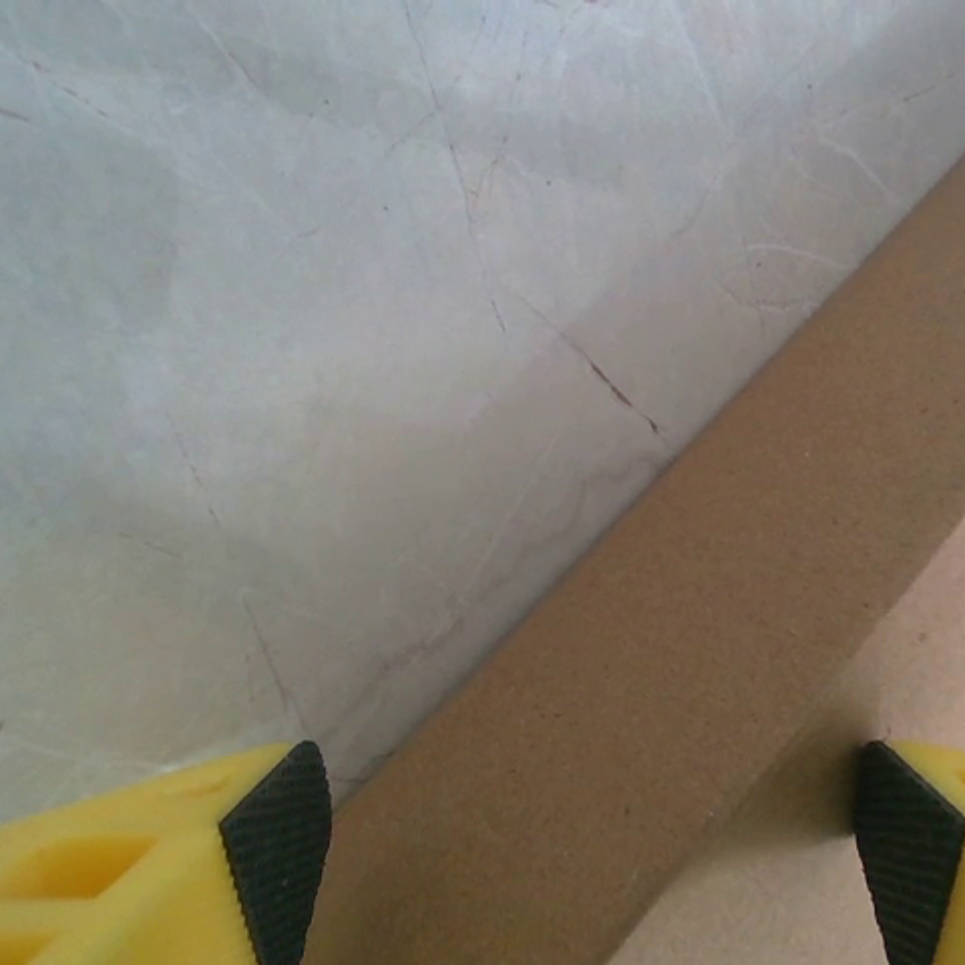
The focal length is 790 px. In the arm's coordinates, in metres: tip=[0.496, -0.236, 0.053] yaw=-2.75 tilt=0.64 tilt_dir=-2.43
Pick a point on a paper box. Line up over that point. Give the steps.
Paper box: at (795, 523)
Going straight down, the gripper lands at: (588, 783)
Gap right in the image ≈ 0.030 m
Gap up in the image ≈ 0.026 m
Image right, in the arm's axes = (cos(yaw), sin(yaw)) = (cos(-2.75), sin(-2.75)) = (-0.924, -0.382)
Image up, in the arm's axes = (-sin(yaw), cos(yaw)) = (0.382, -0.924)
Move = gap right · image right + gap up · image up = 0.030 · (-0.924, -0.382) + 0.026 · (0.382, -0.924) = (-0.018, -0.035) m
Goal = tip + move = (0.496, -0.236) + (-0.018, -0.035) = (0.478, -0.271) m
Length of the move = √((-0.018)² + (-0.035)²) = 0.039 m
Lined up before moving (within 0.02 m)? 0.039 ≥ 0.02, so no
